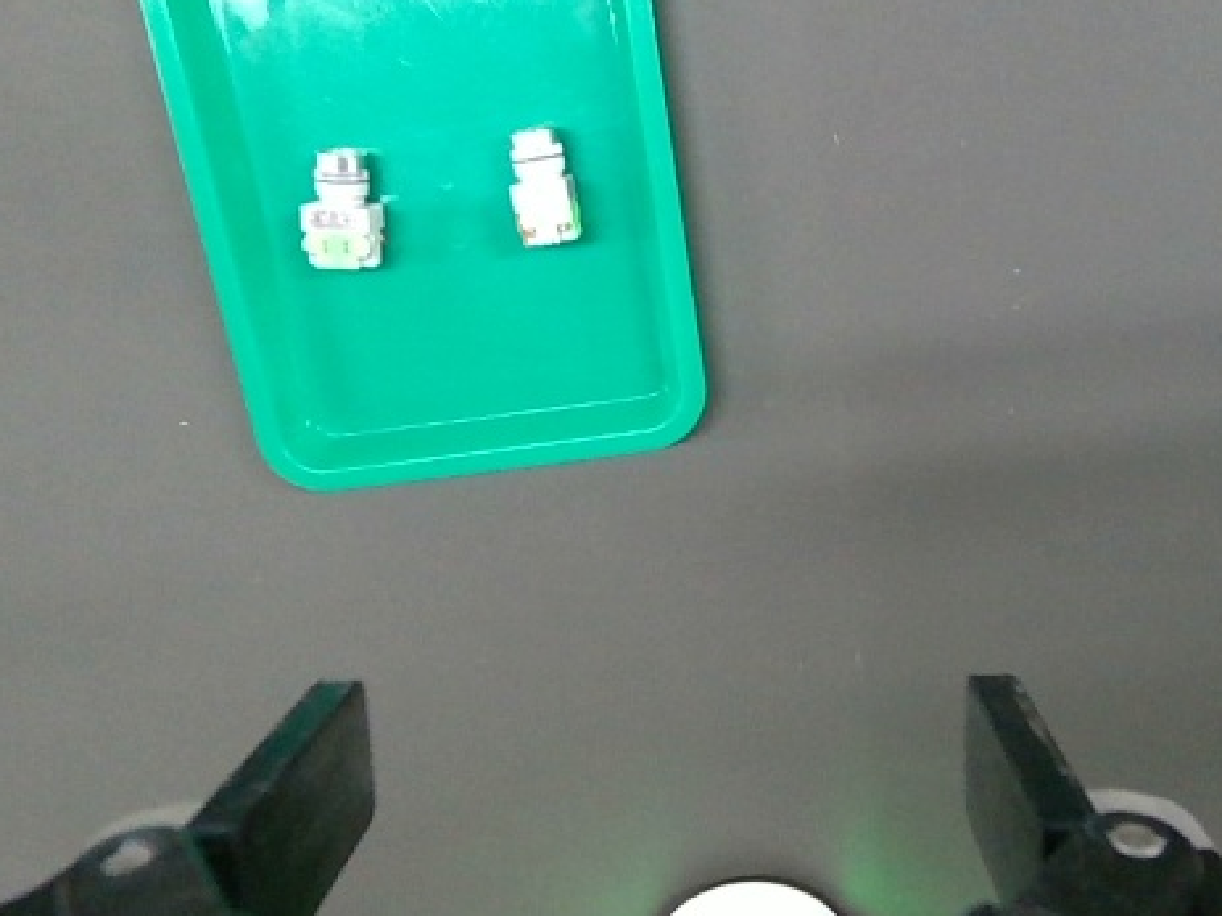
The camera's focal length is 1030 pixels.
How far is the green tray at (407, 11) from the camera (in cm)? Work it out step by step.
Actual span ≈ 26.3 cm
Opposite edges: (193, 200), (668, 132)
Span in the image = sqrt((668 - 193)^2 + (200 - 132)^2) = 480 px
Distance = focal length * actual span / span in the image = 1030 * 26.3 / 480 = 56.4 cm
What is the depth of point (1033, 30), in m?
0.563
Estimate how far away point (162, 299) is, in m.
0.596
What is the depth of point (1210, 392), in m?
0.619
